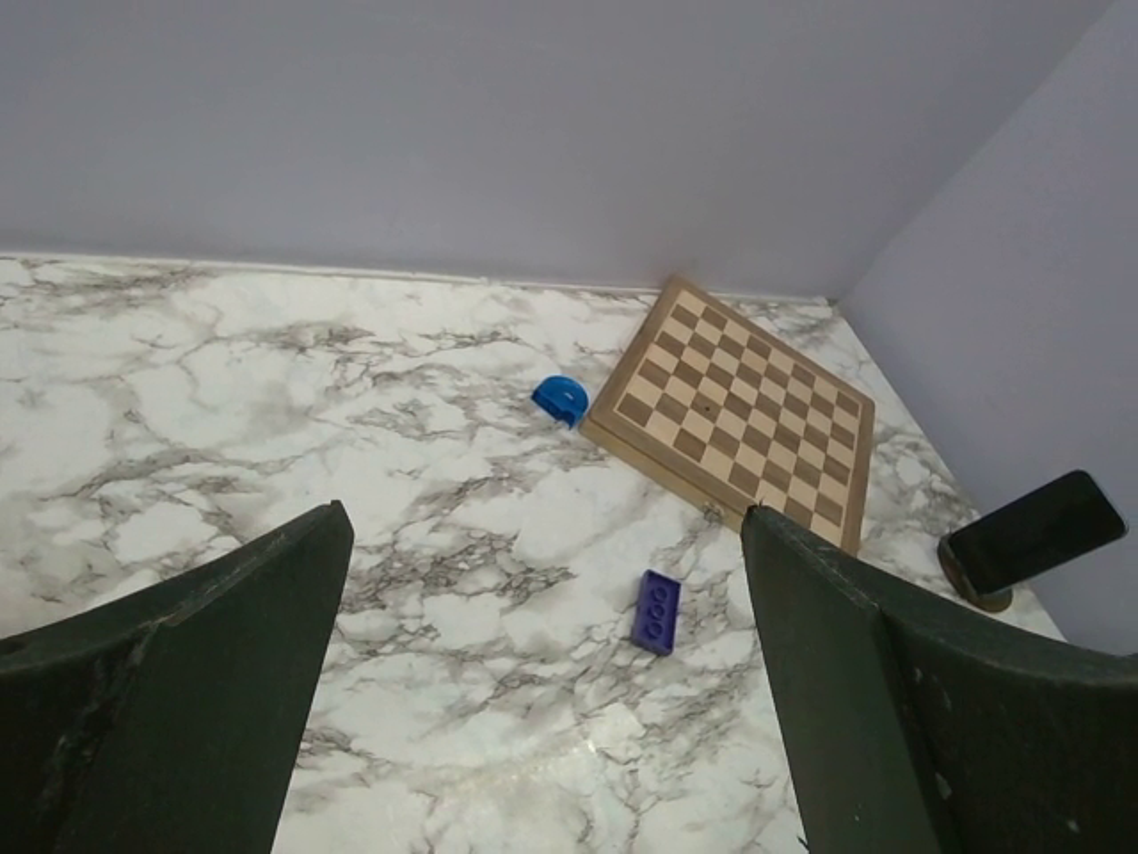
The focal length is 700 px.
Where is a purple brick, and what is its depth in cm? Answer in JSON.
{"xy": [658, 605], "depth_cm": 55.5}
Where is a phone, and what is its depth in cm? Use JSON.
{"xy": [1060, 520], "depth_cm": 65.3}
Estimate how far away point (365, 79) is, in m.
0.522
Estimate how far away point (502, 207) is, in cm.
66.6
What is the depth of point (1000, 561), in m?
0.689
